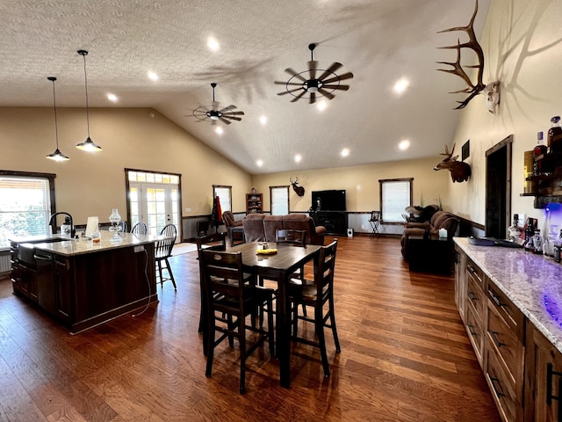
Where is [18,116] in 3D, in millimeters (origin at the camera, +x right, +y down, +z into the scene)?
(-5117, -1843, 4895)

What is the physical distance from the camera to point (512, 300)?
1.25 metres

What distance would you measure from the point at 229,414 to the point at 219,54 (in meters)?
4.70

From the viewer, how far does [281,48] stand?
436cm

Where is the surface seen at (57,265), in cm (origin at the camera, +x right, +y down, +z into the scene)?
(-252, 61, 282)

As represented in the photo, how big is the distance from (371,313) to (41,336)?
12.0ft

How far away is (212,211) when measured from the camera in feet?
30.3

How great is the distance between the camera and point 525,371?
116cm

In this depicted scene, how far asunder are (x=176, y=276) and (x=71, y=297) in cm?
204

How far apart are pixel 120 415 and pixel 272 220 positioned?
483cm

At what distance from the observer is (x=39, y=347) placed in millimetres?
2459

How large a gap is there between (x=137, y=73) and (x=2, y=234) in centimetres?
401

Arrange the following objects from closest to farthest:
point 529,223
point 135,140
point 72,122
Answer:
1. point 529,223
2. point 72,122
3. point 135,140

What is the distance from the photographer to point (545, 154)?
69.7 inches

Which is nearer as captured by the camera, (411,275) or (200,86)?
(411,275)

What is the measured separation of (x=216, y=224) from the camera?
902cm

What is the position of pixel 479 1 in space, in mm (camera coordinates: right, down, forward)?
(2746, -2904, 3477)

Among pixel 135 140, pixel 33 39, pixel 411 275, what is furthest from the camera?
pixel 135 140

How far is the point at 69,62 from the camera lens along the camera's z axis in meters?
3.53

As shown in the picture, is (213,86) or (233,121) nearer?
(213,86)

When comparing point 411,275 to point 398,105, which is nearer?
point 411,275

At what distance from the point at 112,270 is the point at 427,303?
3.99 m

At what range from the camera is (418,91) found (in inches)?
218
